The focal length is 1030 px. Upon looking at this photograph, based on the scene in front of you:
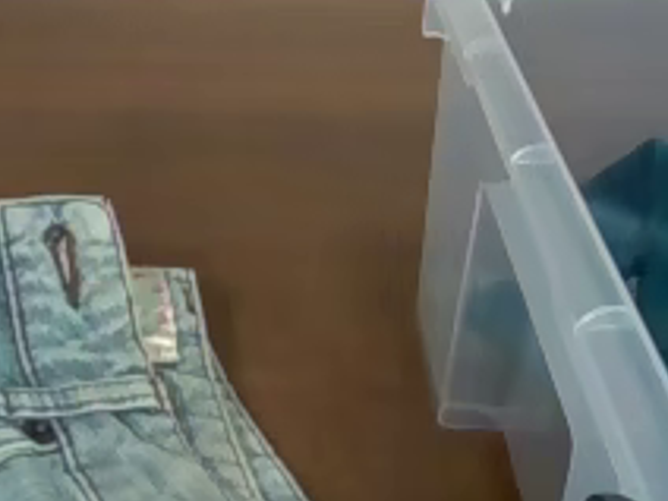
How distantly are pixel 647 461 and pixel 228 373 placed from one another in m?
0.20

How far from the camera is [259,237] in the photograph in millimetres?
420

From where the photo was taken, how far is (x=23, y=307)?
0.31m

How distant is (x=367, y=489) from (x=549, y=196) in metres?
0.14

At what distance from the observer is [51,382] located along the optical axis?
11.45 inches

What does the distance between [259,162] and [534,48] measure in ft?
0.49

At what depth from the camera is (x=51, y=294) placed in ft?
1.02

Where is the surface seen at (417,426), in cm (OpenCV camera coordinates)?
(2.4, 5.6, 34.9)

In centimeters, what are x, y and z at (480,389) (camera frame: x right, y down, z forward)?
(4.3, 4.3, 34.9)

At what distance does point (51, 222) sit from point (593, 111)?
18.4 cm

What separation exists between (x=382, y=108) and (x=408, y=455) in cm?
22.1

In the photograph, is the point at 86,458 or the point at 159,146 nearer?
the point at 86,458

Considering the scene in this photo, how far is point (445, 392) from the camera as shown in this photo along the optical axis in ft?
1.15

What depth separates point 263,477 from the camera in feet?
1.01

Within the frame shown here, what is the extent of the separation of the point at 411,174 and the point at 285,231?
7.3 cm

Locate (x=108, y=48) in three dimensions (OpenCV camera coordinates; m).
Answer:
(-0.121, -0.109, 0.540)

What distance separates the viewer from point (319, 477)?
12.81 inches

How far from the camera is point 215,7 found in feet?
1.94

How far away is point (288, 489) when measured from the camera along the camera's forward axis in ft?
1.01
